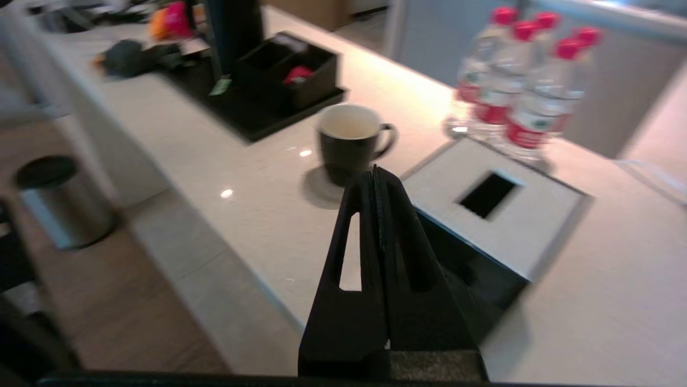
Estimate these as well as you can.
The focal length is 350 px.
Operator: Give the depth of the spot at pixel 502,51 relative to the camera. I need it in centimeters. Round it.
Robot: approx. 51 centimetres
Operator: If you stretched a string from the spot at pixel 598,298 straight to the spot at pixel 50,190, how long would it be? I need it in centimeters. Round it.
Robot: approx. 158 centimetres
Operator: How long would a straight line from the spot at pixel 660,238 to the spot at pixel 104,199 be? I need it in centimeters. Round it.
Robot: approx. 177 centimetres
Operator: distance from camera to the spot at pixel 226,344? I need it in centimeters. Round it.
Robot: approx. 119 centimetres
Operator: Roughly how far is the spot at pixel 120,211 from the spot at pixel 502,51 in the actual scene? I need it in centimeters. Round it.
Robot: approx. 169 centimetres
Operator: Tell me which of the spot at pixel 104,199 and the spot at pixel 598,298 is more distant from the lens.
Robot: the spot at pixel 104,199
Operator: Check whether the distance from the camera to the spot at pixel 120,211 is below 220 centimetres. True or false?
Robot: true
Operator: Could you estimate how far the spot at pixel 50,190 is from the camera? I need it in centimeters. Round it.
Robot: approx. 122 centimetres
